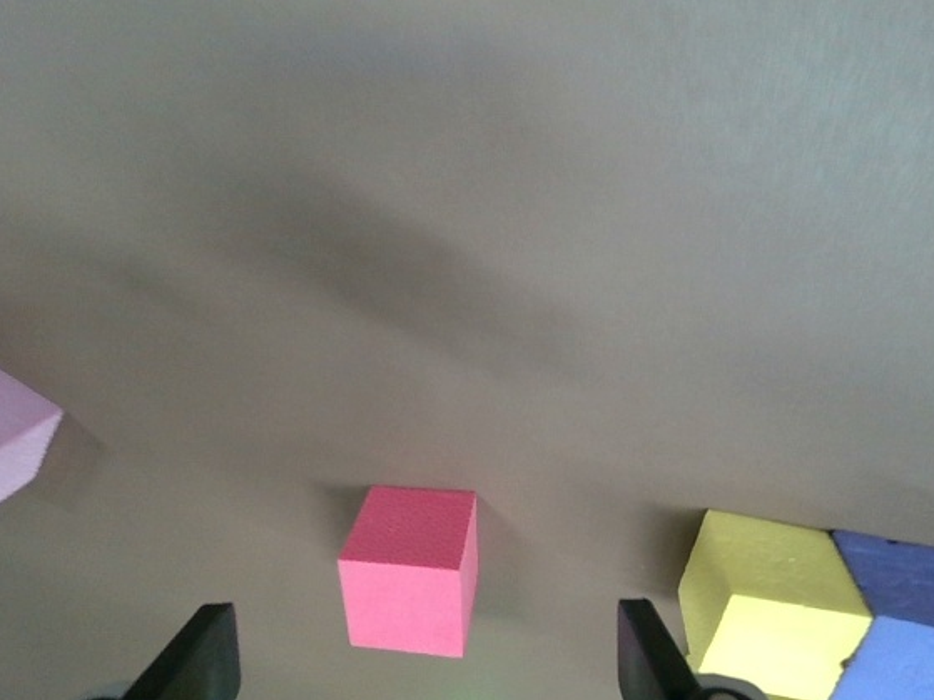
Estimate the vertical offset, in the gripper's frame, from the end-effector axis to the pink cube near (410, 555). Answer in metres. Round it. 0.04 m down
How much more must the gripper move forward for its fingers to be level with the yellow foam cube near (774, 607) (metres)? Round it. 0.11 m
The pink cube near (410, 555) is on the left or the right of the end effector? left
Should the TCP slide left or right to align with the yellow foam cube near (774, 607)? right
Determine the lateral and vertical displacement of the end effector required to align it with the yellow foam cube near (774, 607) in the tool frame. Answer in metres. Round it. 0.14 m to the right; 0.05 m down
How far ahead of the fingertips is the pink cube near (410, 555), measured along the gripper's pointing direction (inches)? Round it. 6 in
